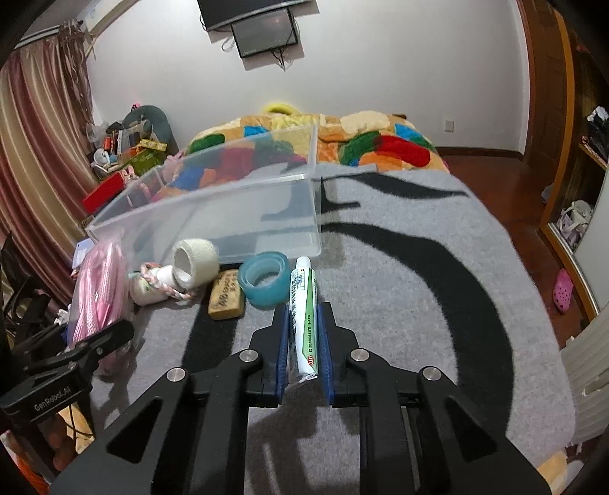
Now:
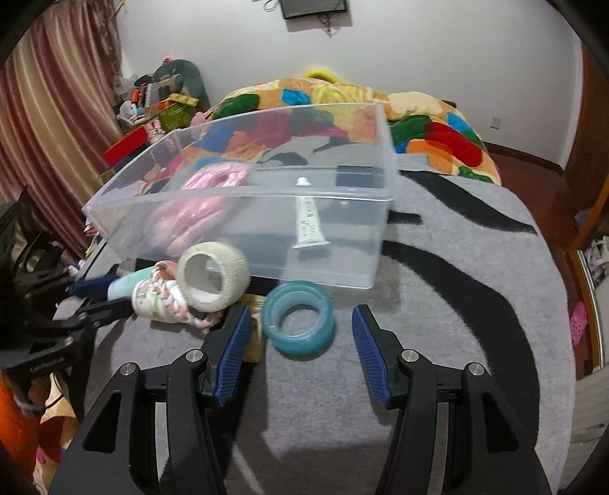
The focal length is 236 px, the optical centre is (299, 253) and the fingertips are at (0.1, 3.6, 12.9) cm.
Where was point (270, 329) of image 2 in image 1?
[245, 285]
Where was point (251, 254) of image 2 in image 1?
[220, 245]
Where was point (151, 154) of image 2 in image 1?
[128, 198]
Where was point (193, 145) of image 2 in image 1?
[168, 186]
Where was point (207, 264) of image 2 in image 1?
[187, 256]
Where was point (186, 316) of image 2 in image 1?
[174, 292]
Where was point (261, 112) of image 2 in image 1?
[225, 146]
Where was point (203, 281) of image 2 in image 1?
[186, 268]
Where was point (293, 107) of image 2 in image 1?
[253, 139]
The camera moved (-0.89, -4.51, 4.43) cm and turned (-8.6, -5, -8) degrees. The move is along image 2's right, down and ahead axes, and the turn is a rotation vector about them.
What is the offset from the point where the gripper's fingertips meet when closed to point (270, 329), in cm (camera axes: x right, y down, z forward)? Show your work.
Same point in image 1: (245, 285)
Lens distortion: small
Corrected for the turn = (245, 285) rotated by (8.6, 5, 8) degrees = (265, 243)
Disparity in y = 243 - 329 = -86 px
Pixels from centre = 243 - 253 = -10 px
Depth = (focal length · move down - pixels from centre · move ahead) / disparity = (236 · (-4.51) - (-10) · 4.43) / (-86) = (-1064.36 - (-44.3)) / (-86) = -1020.06 / (-86) = 11.9 cm
Right of the camera ≈ -1.5 cm
Down from the camera ≈ 4.0 cm
Offset = (right, down, depth) - fingertips = (-1.5, 4.0, 11.9) - (0.1, 3.6, 12.9) = (-1.6, 0.4, -1.0) cm
If I closed now, would that point be between the fingertips? yes
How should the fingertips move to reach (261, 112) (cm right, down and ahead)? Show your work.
Same point in image 1: (225, 146)
Lens distortion: too large to triangulate
Depth by eye ≈ 20.9 cm
Right of the camera ≈ -3.9 cm
Down from the camera ≈ -14.5 cm
Offset = (right, down, depth) - fingertips = (-3.9, -14.5, 20.9) - (0.1, 3.6, 12.9) = (-4.0, -18.1, 8.0) cm
If I closed now, would that point be between the fingertips? no
